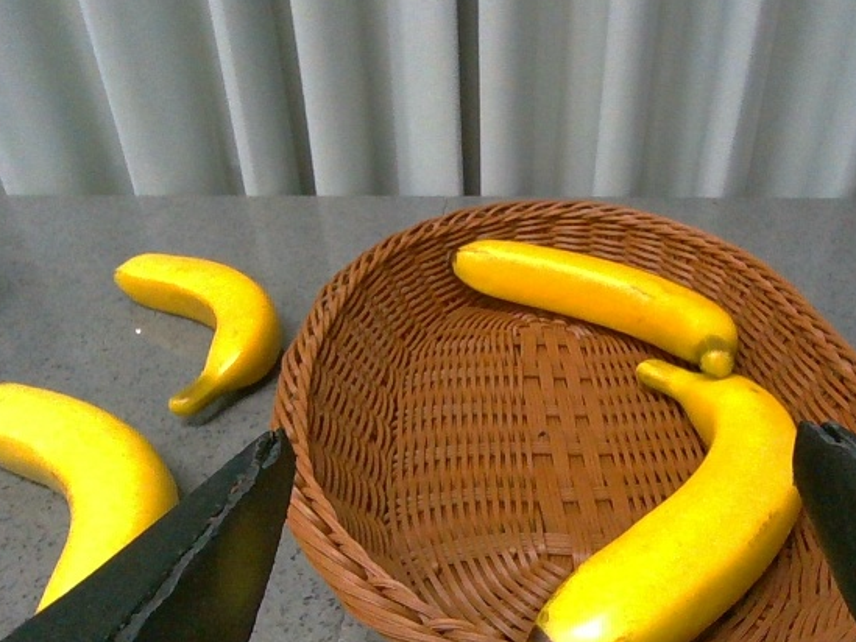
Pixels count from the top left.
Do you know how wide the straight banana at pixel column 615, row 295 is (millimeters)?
37 millimeters
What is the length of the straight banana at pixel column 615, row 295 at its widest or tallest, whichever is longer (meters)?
0.175 meters
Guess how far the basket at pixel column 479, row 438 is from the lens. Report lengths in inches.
12.5 inches
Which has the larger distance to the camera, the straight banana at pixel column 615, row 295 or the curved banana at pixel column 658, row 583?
the straight banana
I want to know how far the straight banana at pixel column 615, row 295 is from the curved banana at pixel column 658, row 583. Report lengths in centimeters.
19.6 centimeters
